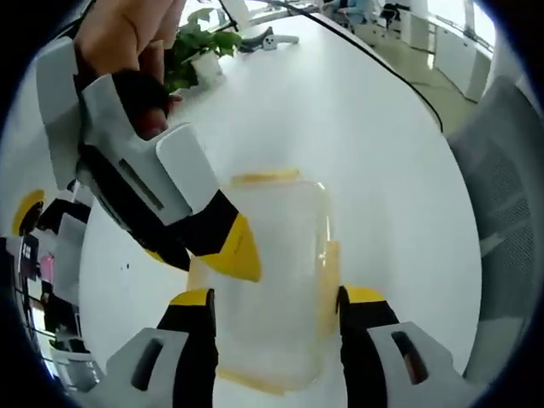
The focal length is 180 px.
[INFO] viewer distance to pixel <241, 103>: 0.353 m
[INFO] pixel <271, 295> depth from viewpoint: 0.182 m
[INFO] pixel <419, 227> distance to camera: 0.154 m
